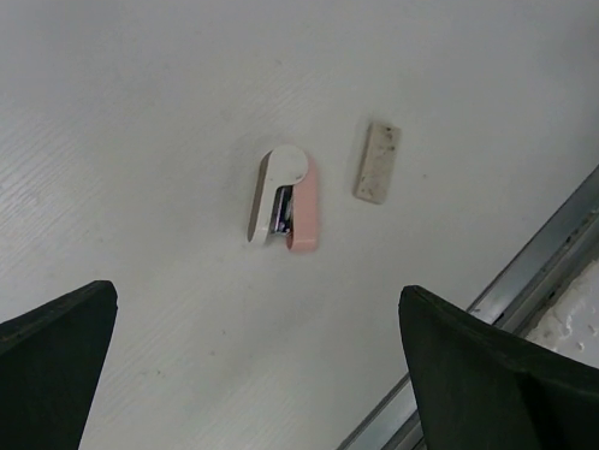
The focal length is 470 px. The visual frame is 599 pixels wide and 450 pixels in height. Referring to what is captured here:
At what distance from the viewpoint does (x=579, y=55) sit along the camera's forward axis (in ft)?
1.276

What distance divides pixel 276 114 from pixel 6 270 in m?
0.193

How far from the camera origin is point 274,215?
291 millimetres

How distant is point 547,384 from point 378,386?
10.45 inches

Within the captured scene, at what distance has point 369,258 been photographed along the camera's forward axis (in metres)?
0.328

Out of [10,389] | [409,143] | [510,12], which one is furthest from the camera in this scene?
[510,12]

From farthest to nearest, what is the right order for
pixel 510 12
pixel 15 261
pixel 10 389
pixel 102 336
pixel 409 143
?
pixel 510 12, pixel 409 143, pixel 15 261, pixel 102 336, pixel 10 389

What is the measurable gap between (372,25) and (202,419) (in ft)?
0.958

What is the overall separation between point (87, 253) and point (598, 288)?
0.378 metres

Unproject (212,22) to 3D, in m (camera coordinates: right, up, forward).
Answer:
(-0.058, 0.133, 0.310)

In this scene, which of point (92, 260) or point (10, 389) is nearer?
point (10, 389)

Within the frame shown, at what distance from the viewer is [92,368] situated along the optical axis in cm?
12.7

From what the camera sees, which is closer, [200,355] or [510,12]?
[200,355]

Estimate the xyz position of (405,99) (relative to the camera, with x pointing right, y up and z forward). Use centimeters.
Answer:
(7.6, 9.0, 34.4)

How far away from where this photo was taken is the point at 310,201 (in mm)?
296

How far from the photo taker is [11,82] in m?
0.273

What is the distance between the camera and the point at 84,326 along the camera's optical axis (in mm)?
123

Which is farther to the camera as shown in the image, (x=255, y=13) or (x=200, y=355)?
(x=255, y=13)

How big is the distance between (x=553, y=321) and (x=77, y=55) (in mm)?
385

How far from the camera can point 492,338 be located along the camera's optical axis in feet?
0.326

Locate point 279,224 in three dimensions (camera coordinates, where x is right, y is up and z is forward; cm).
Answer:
(-1.3, 0.0, 29.2)

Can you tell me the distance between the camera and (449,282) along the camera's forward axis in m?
0.344

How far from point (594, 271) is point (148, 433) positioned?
0.351 metres
